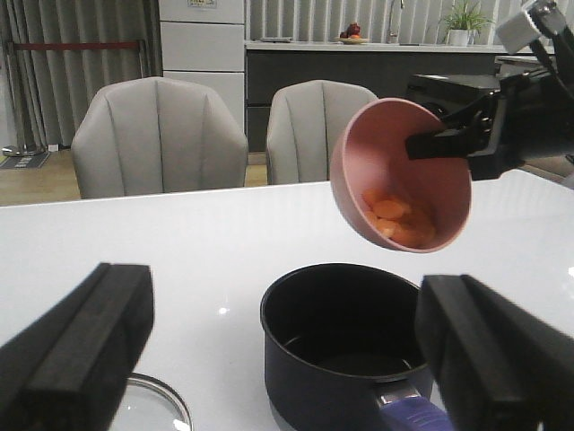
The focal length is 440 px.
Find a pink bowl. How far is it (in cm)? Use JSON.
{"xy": [369, 159], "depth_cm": 40.5}
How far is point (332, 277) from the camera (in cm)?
49.0
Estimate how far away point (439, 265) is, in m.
0.662
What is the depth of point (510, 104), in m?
0.336
